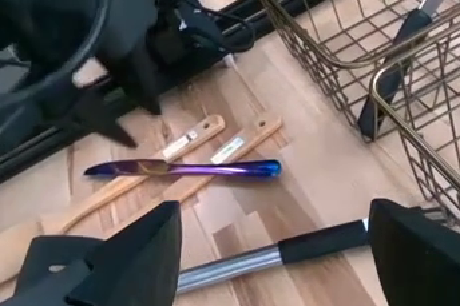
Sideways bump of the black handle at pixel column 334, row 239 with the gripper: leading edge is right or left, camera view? Right
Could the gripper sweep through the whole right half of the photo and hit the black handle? Yes
